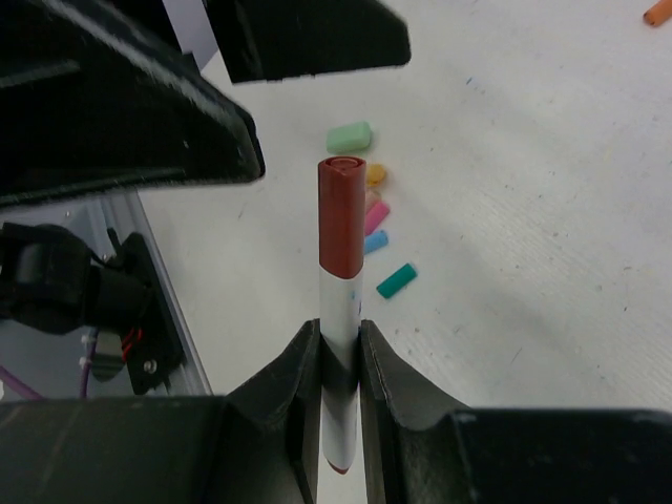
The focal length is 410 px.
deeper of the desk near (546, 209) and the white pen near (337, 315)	the desk
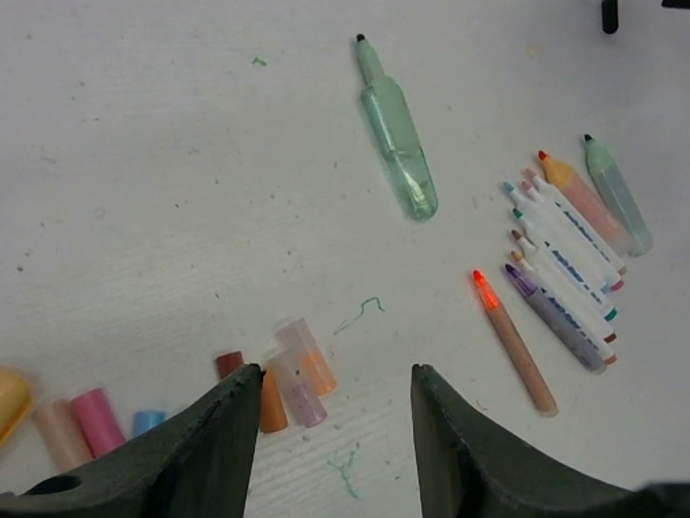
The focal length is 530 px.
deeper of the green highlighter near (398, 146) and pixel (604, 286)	pixel (604, 286)
